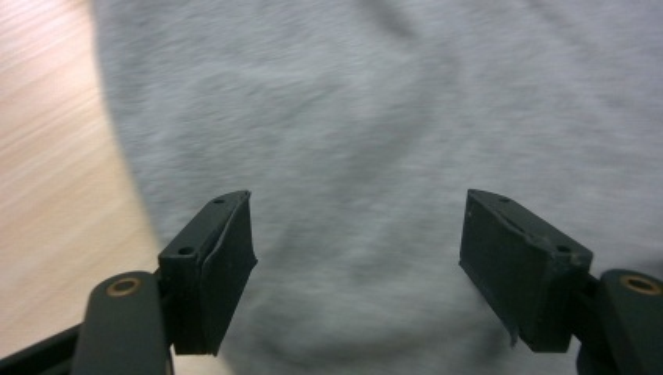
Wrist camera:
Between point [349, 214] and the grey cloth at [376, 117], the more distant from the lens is the grey cloth at [376, 117].
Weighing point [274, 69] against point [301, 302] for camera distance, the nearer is point [301, 302].
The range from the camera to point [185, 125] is 6 in.
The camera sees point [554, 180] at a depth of 5 in.
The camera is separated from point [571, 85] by 6 in.
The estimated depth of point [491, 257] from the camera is 3 in.
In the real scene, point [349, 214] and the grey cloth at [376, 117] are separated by 2 in, point to point.
